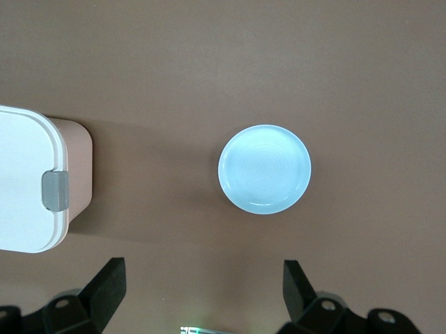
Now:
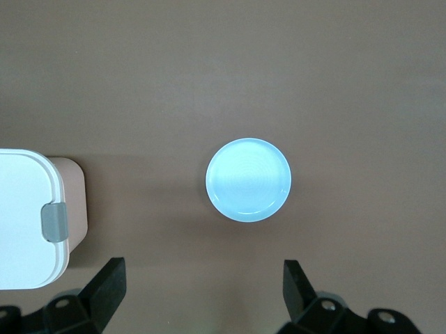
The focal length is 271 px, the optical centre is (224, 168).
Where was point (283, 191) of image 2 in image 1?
[299, 187]
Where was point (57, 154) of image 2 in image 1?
[65, 116]
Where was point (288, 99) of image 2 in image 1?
[322, 87]
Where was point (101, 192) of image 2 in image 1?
[108, 162]
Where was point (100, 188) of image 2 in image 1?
[107, 158]
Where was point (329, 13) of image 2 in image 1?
out of view
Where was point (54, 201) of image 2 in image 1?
[56, 169]
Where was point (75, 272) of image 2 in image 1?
[76, 237]
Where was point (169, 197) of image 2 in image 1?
[178, 176]
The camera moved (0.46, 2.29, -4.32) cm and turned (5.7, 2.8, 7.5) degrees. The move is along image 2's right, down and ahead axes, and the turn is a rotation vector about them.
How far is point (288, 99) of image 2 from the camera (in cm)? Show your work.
Same point in image 1: (322, 87)
Lens distortion: small
With the camera's turn undone = (322, 87) rotated by (-5.7, -2.8, -7.5) degrees = (296, 106)
Disparity in x = 296 - 288 = 8 px, too small to triangulate
Depth ≈ 57.3 cm
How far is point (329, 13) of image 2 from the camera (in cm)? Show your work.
Same point in image 1: out of view, so can't triangulate
Depth ≈ 55.1 cm
